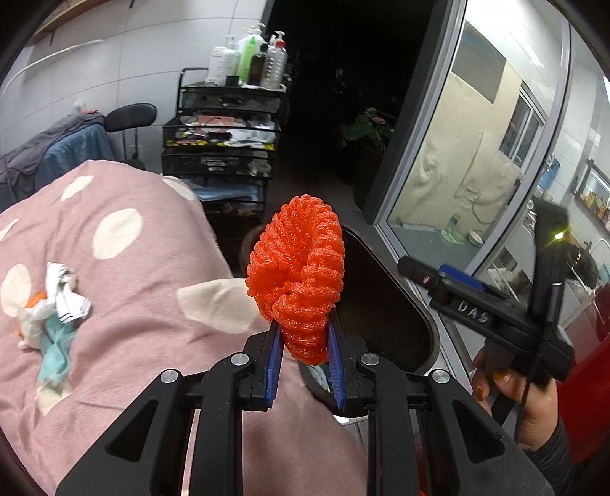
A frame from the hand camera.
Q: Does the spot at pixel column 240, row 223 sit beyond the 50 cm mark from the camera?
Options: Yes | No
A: Yes
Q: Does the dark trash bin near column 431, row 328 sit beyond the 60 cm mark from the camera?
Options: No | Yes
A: No
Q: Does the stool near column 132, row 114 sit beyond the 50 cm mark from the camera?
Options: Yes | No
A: Yes
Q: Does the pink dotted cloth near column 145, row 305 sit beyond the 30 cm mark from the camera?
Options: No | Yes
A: No
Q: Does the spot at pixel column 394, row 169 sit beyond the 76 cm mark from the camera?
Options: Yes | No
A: Yes
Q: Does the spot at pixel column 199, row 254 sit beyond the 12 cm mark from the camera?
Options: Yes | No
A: Yes
